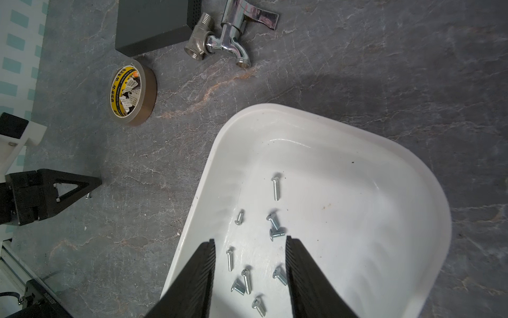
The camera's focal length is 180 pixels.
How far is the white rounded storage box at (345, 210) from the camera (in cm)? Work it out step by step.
Physical size: about 17.6 cm
Opposite edges: (189, 210), (449, 210)
Apparent size = 449 - 189 = 260 px
Distance = focal length * physical size / apparent size = 180 * 17.6 / 260 = 12.2 cm
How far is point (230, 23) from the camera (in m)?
0.212
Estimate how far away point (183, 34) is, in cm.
25.8
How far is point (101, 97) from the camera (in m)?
0.356
